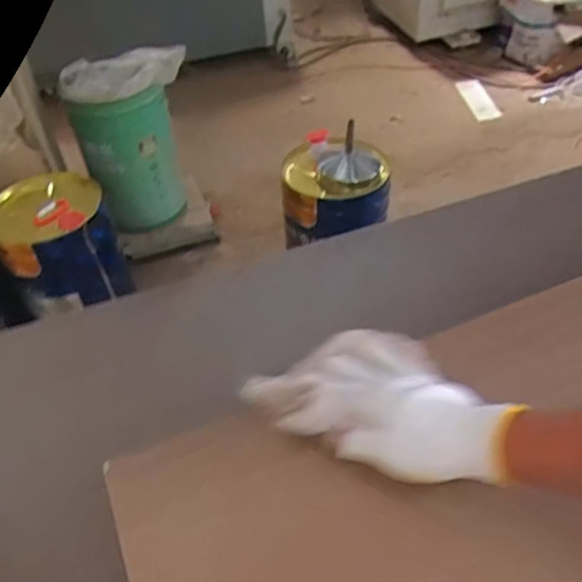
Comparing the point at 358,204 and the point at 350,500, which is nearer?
the point at 350,500

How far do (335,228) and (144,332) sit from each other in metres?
0.666

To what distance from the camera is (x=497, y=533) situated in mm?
449

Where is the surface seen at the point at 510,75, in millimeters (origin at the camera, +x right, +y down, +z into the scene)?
(822, -810, 2295)

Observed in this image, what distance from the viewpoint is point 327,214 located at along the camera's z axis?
1326mm

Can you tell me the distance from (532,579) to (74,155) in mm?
1749

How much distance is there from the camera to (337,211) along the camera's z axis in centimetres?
132.9

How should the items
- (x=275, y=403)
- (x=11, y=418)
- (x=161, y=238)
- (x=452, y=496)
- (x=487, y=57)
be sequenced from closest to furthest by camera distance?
(x=452, y=496)
(x=275, y=403)
(x=11, y=418)
(x=161, y=238)
(x=487, y=57)

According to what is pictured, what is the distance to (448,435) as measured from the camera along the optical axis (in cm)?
46.3

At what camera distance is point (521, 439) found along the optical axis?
449 mm

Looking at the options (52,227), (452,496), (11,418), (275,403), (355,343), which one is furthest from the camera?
(52,227)

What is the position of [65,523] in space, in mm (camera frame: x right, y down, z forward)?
(-246, 254, 668)

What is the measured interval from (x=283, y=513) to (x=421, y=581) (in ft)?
0.376

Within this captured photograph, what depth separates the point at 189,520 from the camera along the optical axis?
495 millimetres

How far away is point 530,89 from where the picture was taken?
7.348 ft

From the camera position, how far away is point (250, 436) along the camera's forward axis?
1.746 ft

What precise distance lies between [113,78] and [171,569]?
138.2cm

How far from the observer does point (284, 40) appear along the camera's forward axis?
2.481 m

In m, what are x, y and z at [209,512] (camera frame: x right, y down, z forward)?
(-0.067, 0.180, 0.497)

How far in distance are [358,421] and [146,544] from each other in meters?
0.194

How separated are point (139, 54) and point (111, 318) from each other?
114.2 cm

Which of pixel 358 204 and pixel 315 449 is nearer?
pixel 315 449
